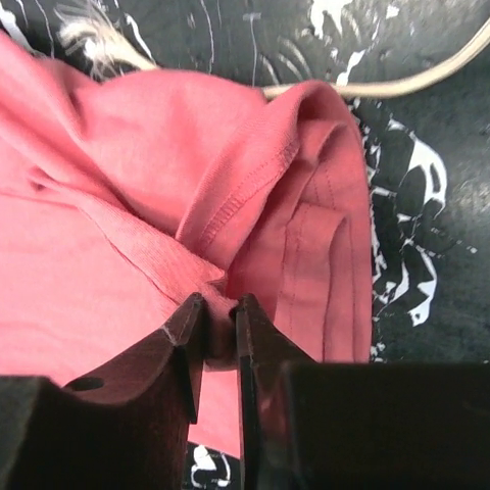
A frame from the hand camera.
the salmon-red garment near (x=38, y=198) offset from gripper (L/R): 9 centimetres to the left.
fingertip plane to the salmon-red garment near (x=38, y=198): 8 centimetres.
